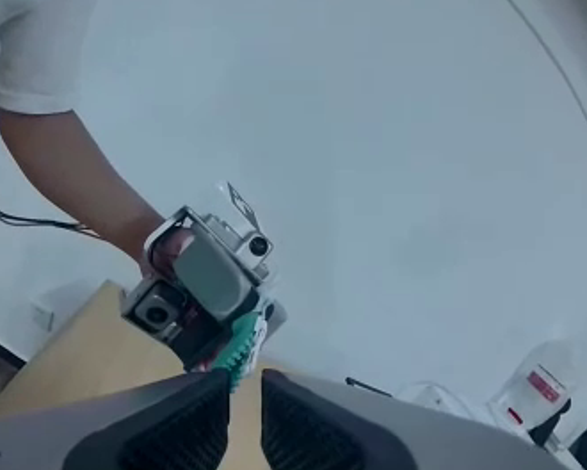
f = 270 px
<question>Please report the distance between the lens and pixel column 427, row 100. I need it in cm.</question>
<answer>71.9 centimeters</answer>
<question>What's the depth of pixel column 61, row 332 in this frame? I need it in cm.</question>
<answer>34.6 centimeters</answer>
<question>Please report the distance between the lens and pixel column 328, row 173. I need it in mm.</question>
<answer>723 millimeters</answer>
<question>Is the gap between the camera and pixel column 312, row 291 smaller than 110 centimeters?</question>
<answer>Yes</answer>
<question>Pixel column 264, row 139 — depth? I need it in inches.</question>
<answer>26.3 inches</answer>
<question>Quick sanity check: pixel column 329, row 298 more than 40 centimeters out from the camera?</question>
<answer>Yes</answer>
